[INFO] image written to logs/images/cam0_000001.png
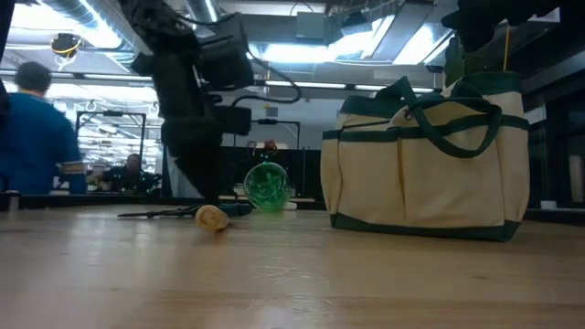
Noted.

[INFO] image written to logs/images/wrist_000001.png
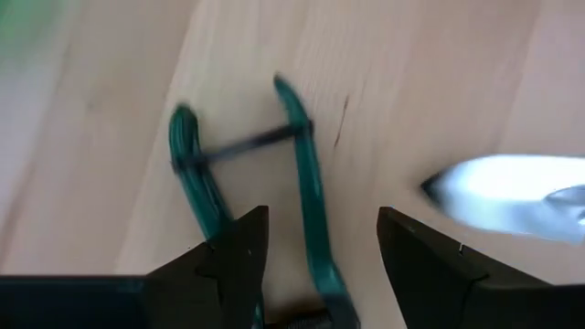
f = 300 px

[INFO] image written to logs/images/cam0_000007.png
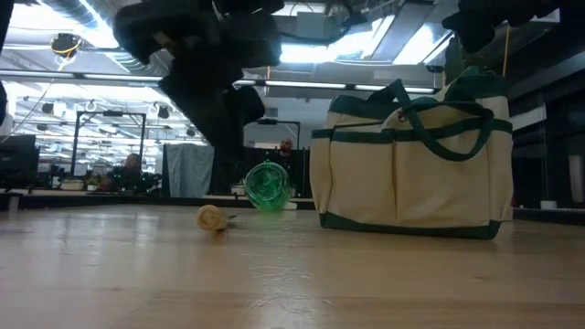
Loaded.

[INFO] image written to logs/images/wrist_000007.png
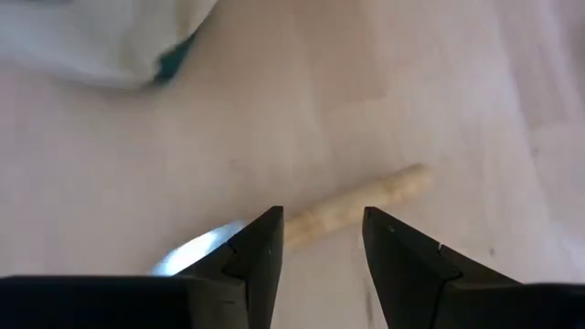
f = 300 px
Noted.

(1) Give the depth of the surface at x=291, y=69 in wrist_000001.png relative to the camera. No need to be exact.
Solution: about 13 cm
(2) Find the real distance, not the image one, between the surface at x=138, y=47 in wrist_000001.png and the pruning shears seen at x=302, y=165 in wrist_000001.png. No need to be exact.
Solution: about 9 cm
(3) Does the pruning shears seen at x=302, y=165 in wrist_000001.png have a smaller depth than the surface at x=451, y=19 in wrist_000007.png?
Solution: yes
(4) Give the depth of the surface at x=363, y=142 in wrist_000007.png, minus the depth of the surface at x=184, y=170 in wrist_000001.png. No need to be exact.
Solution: 7 cm
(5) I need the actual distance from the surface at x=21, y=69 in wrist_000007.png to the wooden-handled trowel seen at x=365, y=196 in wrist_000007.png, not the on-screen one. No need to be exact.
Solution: about 21 cm
